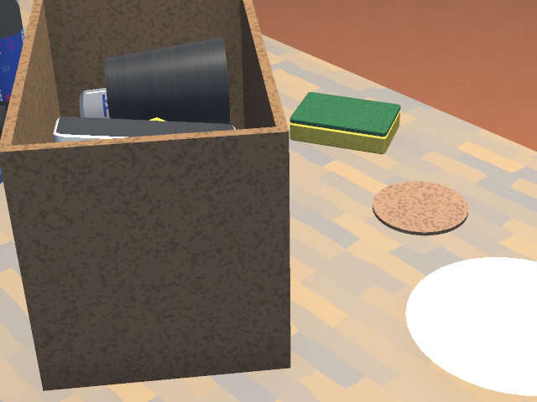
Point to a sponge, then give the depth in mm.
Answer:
[345,122], 1099 mm

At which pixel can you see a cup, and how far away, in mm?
(170, 84), 820 mm

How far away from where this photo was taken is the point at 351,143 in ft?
3.60

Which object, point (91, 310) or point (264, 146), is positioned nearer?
point (264, 146)

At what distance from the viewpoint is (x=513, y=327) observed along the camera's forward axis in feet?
2.73

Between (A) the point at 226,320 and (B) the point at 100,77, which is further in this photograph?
(B) the point at 100,77

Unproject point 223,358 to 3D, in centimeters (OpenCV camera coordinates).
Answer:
(-3.6, 12.7, 78.7)

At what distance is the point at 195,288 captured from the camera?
2.449 ft

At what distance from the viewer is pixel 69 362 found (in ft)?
2.53

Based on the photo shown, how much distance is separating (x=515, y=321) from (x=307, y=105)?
15.85 inches

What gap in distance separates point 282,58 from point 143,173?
2.177 ft

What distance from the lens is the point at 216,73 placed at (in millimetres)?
819

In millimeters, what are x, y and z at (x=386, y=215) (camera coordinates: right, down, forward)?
(118, 15, 982)

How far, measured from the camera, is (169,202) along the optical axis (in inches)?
27.66

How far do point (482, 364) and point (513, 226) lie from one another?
217 mm

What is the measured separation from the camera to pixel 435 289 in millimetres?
863

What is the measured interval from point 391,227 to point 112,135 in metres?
0.34

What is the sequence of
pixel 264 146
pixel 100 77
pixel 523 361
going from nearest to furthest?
pixel 264 146 < pixel 523 361 < pixel 100 77

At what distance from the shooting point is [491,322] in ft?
2.75
